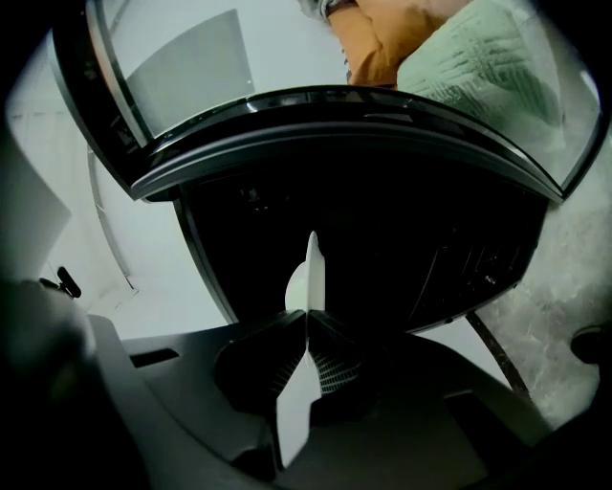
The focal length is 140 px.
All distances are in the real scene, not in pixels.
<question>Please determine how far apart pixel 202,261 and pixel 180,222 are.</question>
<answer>As the crow flies, pixel 202,261 to pixel 180,222 is 6.5 cm.</answer>
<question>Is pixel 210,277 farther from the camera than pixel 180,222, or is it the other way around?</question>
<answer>As for pixel 210,277 and pixel 180,222, the farther away is pixel 210,277.</answer>
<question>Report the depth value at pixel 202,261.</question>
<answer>Along the camera's viewing axis, pixel 202,261 is 18.8 cm out.</answer>
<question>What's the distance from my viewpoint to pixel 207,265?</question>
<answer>The camera is separated from pixel 207,265 by 19.2 cm.</answer>
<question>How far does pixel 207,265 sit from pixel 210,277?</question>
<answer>Measured in 3D, the distance from pixel 210,277 to pixel 207,265 is 2.1 cm.</answer>
